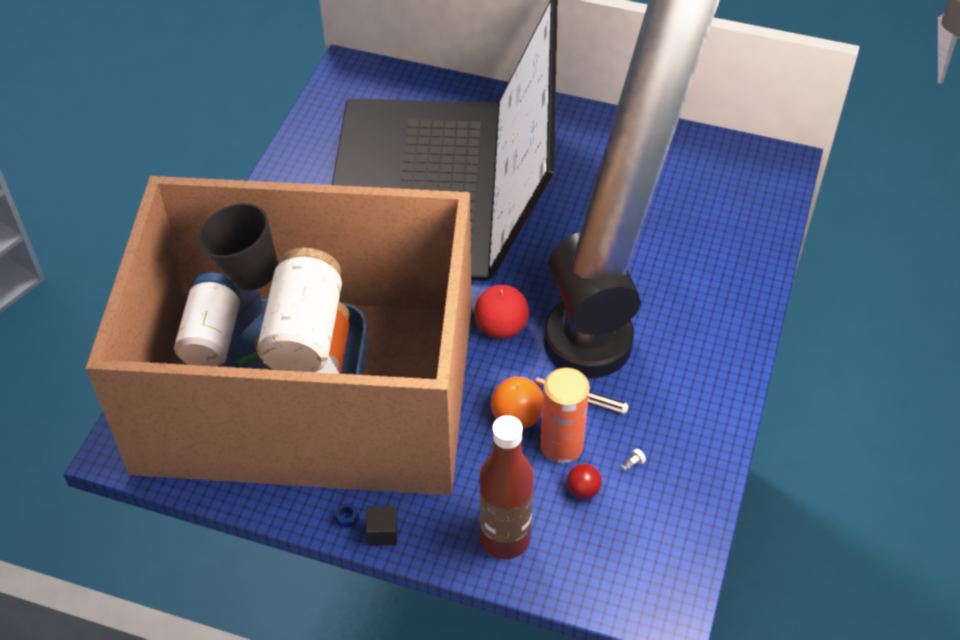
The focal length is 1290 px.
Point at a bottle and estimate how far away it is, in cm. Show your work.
Position in the image: (506, 493)
Edge pixels: (480, 487), (532, 487)
Size in the image = 532 − 480 = 52 px
True size ≈ 5.7 cm
Distance = focal length × true size ÷ size in the image = 1290 × 5.7 ÷ 52 = 141.4 cm
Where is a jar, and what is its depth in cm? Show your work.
Position in the image: (208, 321)
Edge pixels: (183, 314), (233, 326)
Size in the image = √((233 − 183)² + (326 − 314)²) = 51 px
True size ≈ 6.1 cm
Distance = focal length × true size ÷ size in the image = 1290 × 6.1 ÷ 51 = 154.3 cm
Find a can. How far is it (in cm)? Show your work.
Position in the image: (564, 415)
Edge pixels: (542, 414), (585, 416)
Size in the image = √((585 − 542)² + (416 − 414)²) = 43 px
True size ≈ 5.1 cm
Distance = focal length × true size ÷ size in the image = 1290 × 5.1 ÷ 43 = 153.0 cm
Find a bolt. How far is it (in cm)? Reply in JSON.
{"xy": [634, 459], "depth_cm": 158.4}
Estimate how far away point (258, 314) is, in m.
1.69
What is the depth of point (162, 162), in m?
3.23
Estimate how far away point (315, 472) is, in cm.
155.2
